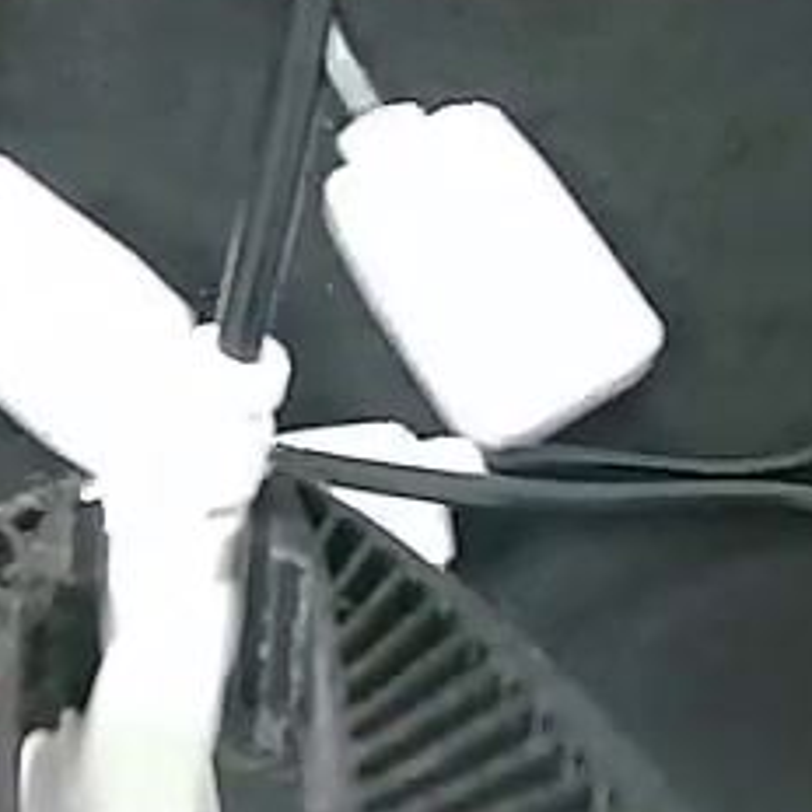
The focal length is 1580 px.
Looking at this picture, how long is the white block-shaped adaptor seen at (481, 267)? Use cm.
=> 5.7 cm
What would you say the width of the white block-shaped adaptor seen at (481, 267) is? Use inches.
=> 1.4 in
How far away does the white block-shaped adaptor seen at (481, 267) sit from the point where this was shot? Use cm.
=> 23.5 cm
